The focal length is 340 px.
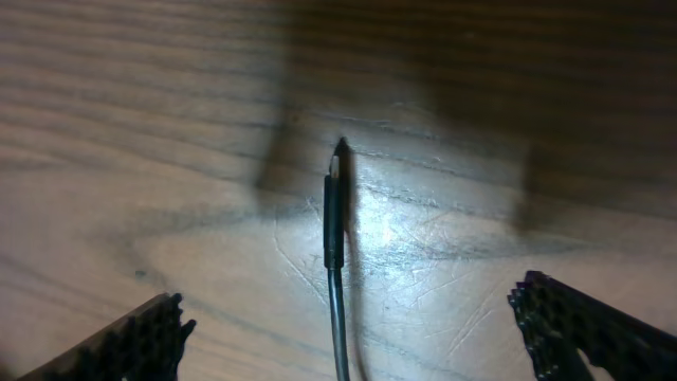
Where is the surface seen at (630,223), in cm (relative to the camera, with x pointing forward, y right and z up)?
(10.1, 8.8, -1.0)

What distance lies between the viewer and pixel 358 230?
121 mm

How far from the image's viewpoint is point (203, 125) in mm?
117

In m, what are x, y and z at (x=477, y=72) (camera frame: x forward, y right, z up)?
(0.093, 0.039, 0.032)

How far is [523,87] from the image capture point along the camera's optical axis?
0.302 feet

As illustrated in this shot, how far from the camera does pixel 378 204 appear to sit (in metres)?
0.115

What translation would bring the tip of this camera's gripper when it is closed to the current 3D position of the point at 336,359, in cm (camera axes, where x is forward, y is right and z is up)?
(4.4, 0.1, -3.5)

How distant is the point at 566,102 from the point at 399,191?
5.2 cm

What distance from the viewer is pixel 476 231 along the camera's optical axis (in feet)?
0.367

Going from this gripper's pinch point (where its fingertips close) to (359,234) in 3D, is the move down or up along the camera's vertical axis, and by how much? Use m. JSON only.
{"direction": "up", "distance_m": 0.019}

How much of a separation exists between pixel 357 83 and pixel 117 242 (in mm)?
125

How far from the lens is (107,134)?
0.127 m

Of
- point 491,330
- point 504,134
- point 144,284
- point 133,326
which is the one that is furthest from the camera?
point 144,284

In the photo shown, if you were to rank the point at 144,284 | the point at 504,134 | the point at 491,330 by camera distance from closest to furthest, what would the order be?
the point at 504,134
the point at 491,330
the point at 144,284

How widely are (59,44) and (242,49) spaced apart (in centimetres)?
6.7

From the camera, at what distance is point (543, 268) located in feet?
0.369

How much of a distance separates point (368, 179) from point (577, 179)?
0.061 m

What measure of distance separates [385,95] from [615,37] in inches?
2.26

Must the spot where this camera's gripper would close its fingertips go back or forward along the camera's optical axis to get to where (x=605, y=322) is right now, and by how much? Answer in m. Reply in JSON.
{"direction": "back", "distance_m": 0.023}

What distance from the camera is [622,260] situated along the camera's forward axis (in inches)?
4.17

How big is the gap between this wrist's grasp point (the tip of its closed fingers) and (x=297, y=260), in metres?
0.041

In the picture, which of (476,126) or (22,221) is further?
(22,221)

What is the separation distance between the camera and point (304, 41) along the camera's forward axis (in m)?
0.099

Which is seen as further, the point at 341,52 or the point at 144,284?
the point at 144,284

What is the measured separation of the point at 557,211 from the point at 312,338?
10.6cm

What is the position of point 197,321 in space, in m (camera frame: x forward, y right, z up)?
(0.159, -0.064, -0.061)

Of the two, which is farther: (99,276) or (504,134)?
(99,276)
